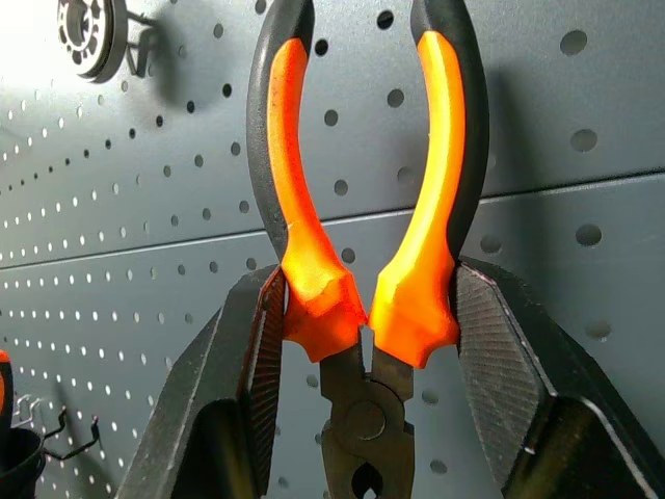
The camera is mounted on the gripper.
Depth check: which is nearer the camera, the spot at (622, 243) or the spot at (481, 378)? spot at (481, 378)
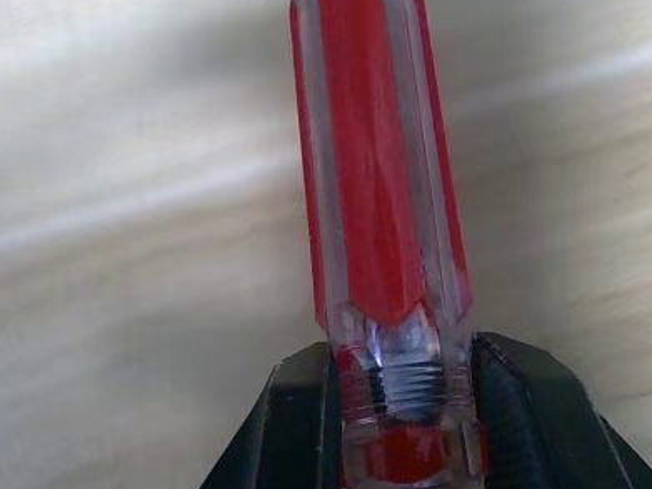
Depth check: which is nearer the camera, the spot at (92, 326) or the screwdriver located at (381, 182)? screwdriver located at (381, 182)
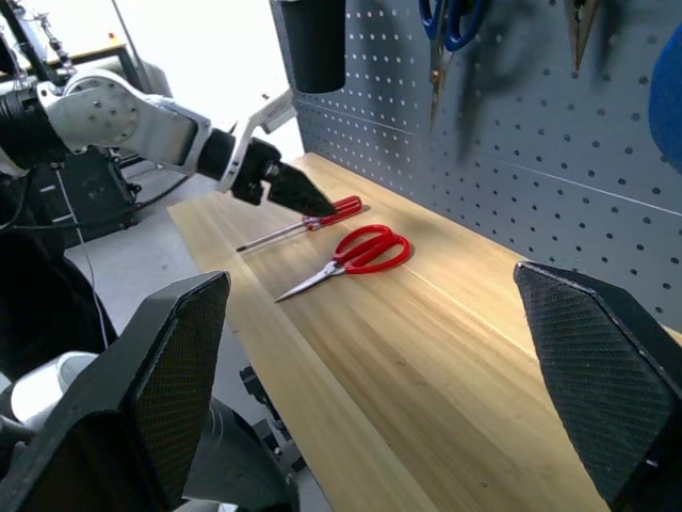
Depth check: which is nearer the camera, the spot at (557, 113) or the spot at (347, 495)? spot at (347, 495)
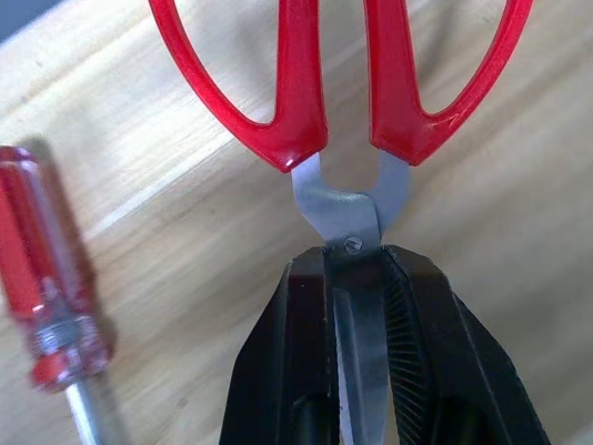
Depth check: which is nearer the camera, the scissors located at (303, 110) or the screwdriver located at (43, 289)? scissors
